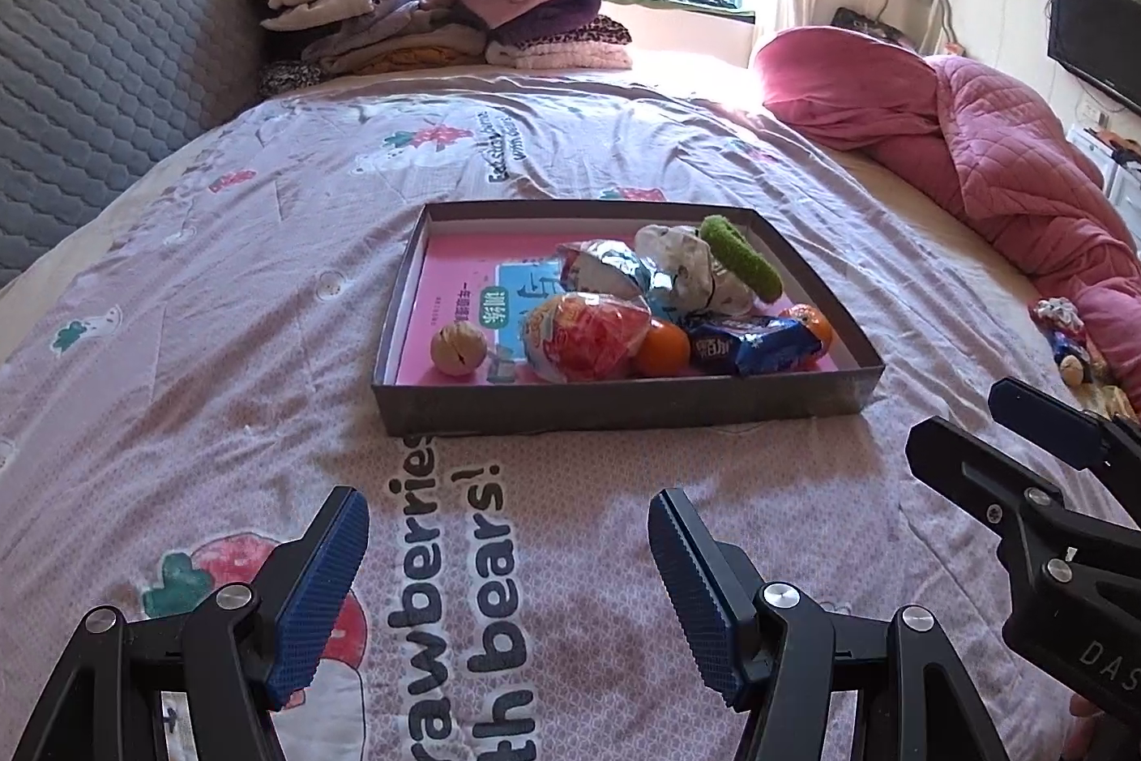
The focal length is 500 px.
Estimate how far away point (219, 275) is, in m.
0.374
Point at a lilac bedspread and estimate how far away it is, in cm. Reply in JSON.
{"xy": [196, 377], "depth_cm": 28.1}
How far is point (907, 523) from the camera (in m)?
0.198
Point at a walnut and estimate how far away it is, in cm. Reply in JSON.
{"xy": [458, 350], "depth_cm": 27.2}
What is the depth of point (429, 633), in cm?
17.6
